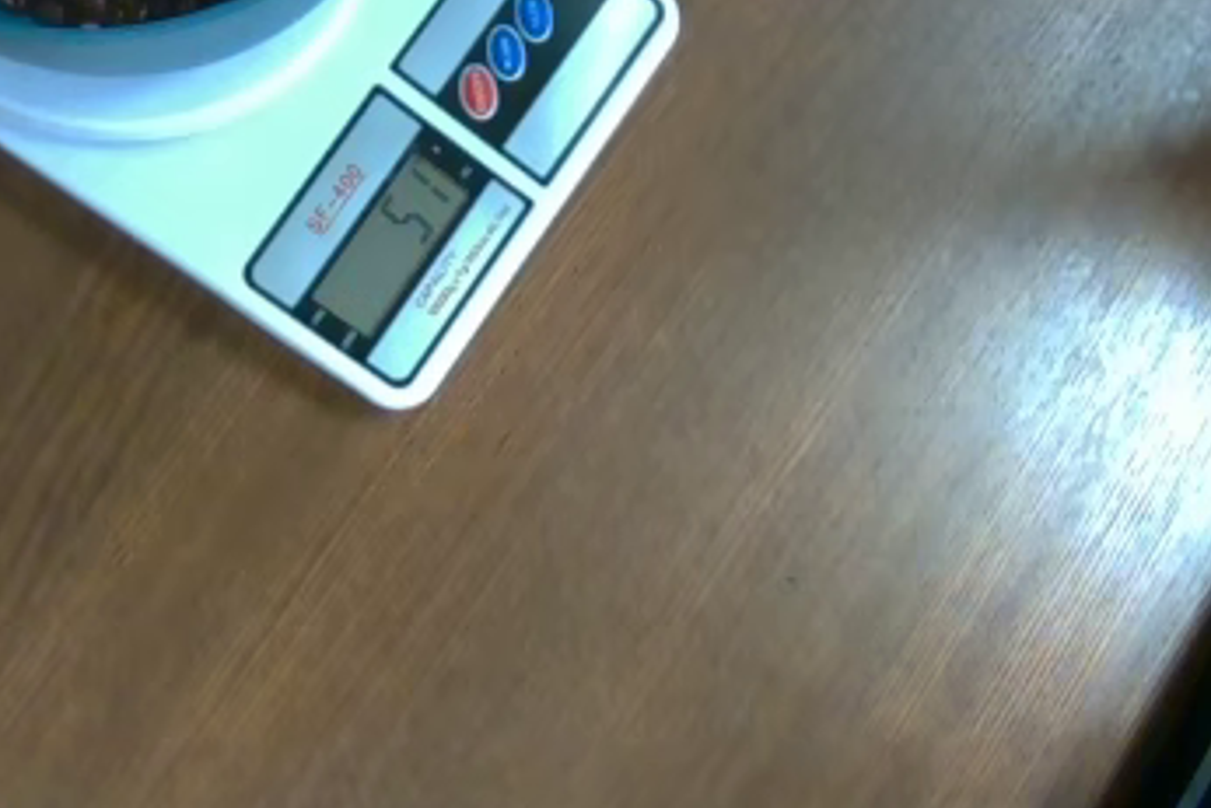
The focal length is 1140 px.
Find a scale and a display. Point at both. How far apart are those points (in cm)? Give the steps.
Scale: pixel (341, 169), depth ≈ 31.9 cm
Display: pixel (365, 281), depth ≈ 32.1 cm
Offset across the image ≈ 3.2 cm
Depth offset = 32.1 - 31.9 = 0.2 cm
Total distance = sqrt(offset across the image^2 + depth offset^2) = sqrt(3.2^2 + 0.2^2) = 3.2 cm
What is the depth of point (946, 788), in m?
0.358
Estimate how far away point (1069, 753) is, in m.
0.365
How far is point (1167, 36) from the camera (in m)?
0.381
